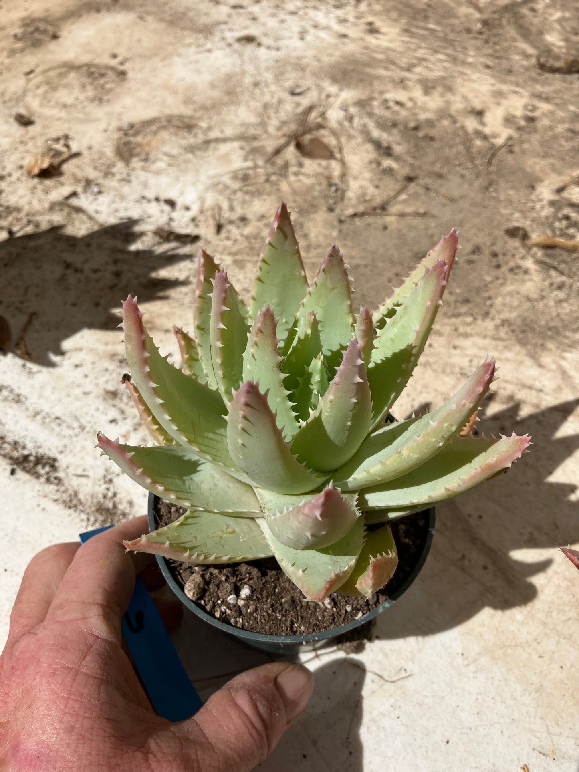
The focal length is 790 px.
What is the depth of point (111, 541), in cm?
30.4
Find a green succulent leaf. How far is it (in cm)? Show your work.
Position in the image: (446, 472)
Edge pixels: (361, 508), (528, 440)
Span in the image = √((528 - 361)² + (508 - 440)²) = 180 px
Real span ≈ 5.7 cm
Distance from the camera = focal length · real span / span in the image = 790 · 5.7 / 180 = 25.0 cm
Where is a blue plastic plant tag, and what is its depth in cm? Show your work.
Position in the image: (154, 654)
Edge pixels: (99, 529), (182, 719)
Span in the image = √((182 - 99)² + (719 - 529)²) = 207 px
Real span ≈ 8.0 cm
Distance from the camera = focal length · real span / span in the image = 790 · 8.0 / 207 = 30.5 cm
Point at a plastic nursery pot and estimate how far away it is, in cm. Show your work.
Position in the image: (289, 639)
Edge pixels: (184, 604), (409, 586)
Span in the image = √((409 - 184)² + (604 - 586)²) = 226 px
Real span ≈ 8.1 cm
Distance from the camera = focal length · real span / span in the image = 790 · 8.1 / 226 = 28.3 cm
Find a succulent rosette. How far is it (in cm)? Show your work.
Position in the image: (299, 420)
Edge pixels: (99, 442), (528, 438)
Span in the image = √((528 - 99)² + (442 - 438)²) = 429 px
Real span ≈ 13.8 cm
Distance from the camera = focal length · real span / span in the image = 790 · 13.8 / 429 = 25.4 cm
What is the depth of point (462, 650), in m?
0.324
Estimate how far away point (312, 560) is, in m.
0.247
